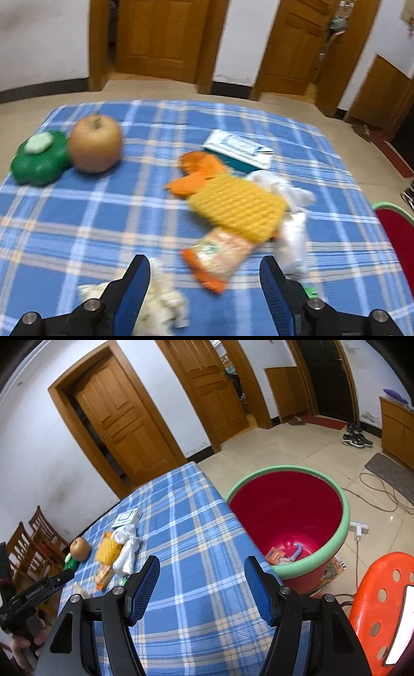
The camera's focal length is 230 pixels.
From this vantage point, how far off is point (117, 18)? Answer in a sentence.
Judging by eye, point (117, 18) is 1670 mm from the camera.
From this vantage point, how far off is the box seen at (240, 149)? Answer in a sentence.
Judging by eye, the box seen at (240, 149) is 307 mm from the camera.
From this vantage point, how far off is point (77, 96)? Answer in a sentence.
Judging by eye, point (77, 96) is 1574 mm from the camera.
